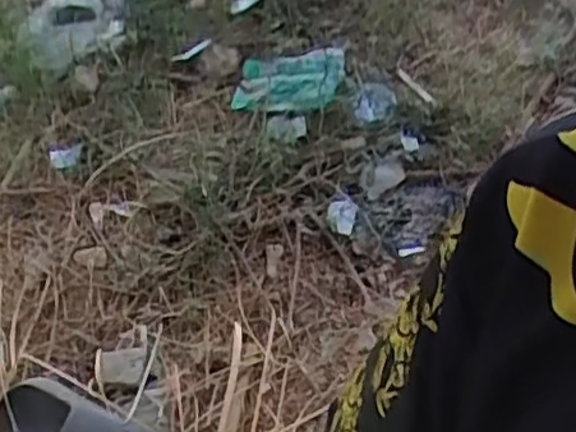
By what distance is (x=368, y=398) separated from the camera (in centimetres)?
34.2

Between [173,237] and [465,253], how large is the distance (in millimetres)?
808

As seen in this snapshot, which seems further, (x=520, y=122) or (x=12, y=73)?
(x=12, y=73)

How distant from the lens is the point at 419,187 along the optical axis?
3.406ft

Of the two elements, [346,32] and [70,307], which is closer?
[70,307]

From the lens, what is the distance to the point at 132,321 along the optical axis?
0.99m

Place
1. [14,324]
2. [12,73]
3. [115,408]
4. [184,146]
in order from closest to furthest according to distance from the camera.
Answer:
[115,408]
[14,324]
[184,146]
[12,73]

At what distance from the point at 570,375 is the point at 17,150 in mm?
1072

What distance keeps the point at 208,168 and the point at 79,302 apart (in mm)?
247

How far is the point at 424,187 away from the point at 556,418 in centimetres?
81.2

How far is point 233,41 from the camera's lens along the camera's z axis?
3.824ft

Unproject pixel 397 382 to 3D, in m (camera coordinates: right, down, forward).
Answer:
(0.045, 0.068, 0.322)

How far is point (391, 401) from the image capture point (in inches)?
12.89

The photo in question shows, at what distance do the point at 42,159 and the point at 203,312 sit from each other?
39.0 centimetres

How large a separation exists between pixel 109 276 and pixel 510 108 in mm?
586

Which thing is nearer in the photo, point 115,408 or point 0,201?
point 115,408

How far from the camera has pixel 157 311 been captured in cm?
99.0

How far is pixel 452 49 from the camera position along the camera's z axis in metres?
1.19

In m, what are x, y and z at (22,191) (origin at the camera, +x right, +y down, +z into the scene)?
(-0.381, -0.036, 1.134)

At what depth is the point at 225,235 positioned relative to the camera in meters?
1.03

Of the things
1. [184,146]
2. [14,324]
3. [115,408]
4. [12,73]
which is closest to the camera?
[115,408]

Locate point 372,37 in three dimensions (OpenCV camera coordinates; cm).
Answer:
(13.0, -27.5, 121.8)

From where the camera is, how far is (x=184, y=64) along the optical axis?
3.851 feet
